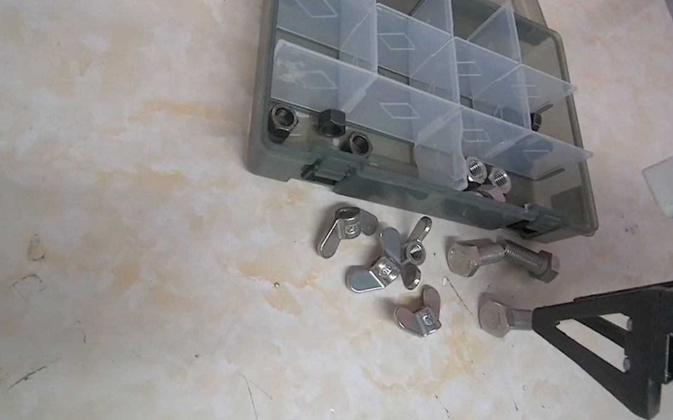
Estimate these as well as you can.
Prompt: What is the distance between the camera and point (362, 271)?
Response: About 30.0 cm.

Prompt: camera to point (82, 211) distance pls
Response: About 22.8 cm.

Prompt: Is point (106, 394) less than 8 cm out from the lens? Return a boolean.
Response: False

